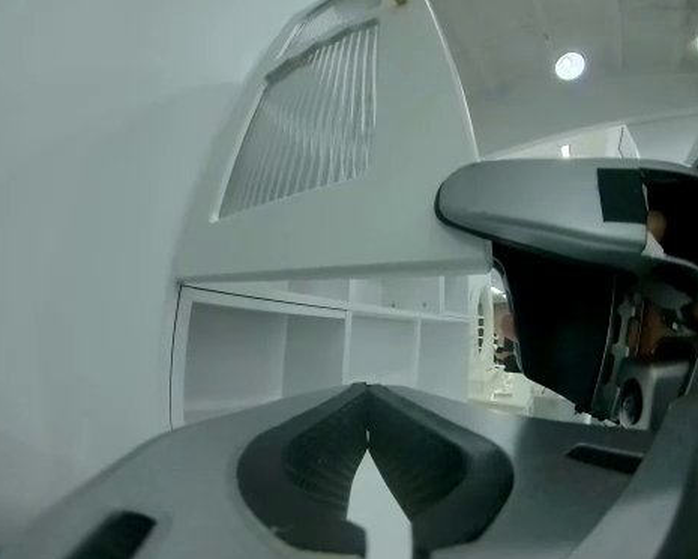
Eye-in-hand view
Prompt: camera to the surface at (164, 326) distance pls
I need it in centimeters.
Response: 22.0 centimeters

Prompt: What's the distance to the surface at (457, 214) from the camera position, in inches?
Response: 3.1 inches

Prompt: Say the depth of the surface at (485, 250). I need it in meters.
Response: 0.080 meters

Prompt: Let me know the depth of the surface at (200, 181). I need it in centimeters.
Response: 25.0 centimeters

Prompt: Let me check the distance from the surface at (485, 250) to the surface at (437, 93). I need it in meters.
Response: 0.123 meters

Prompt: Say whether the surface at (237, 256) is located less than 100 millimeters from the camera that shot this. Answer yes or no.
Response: No

